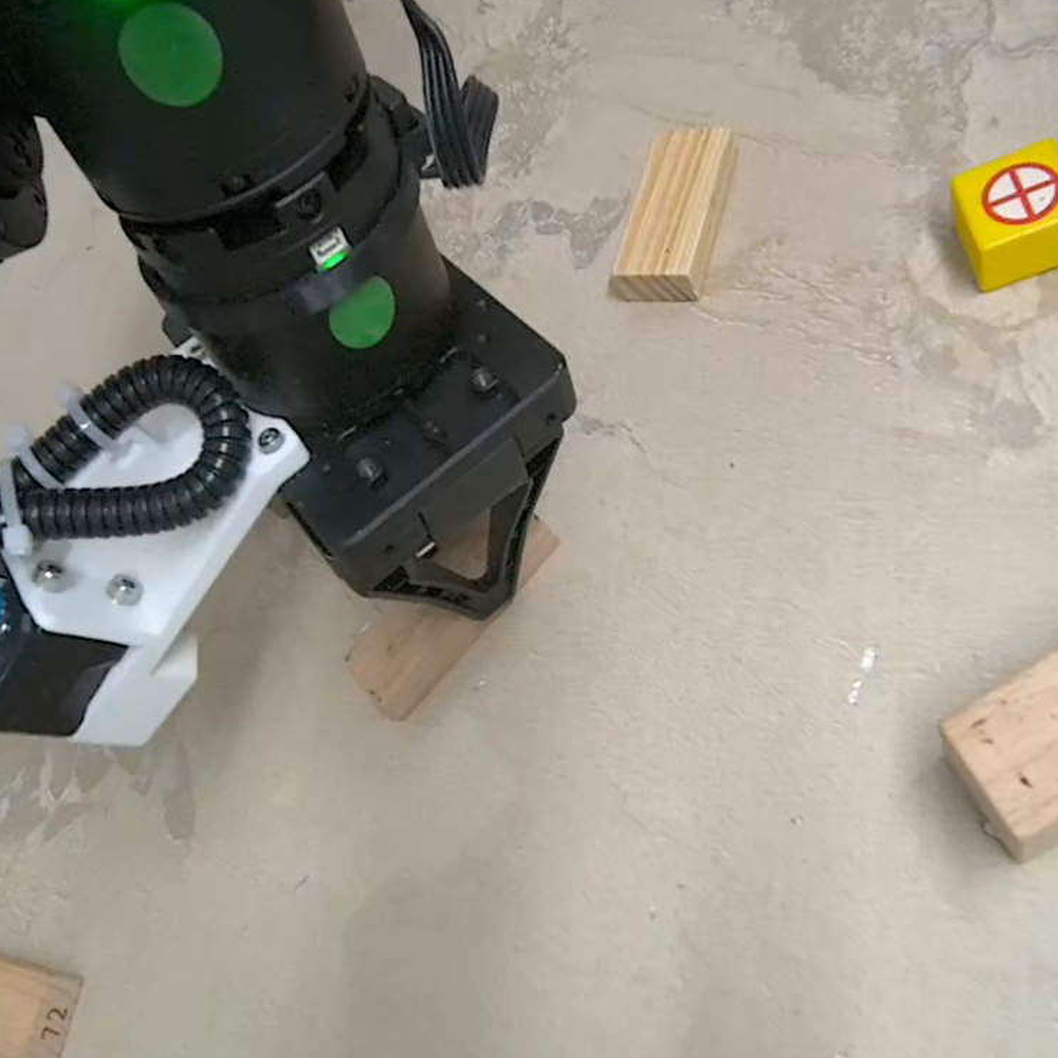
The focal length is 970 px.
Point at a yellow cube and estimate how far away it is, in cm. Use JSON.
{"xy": [1015, 199], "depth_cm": 27.6}
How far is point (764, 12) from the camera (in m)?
0.375
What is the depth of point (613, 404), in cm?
33.1
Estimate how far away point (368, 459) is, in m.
0.213
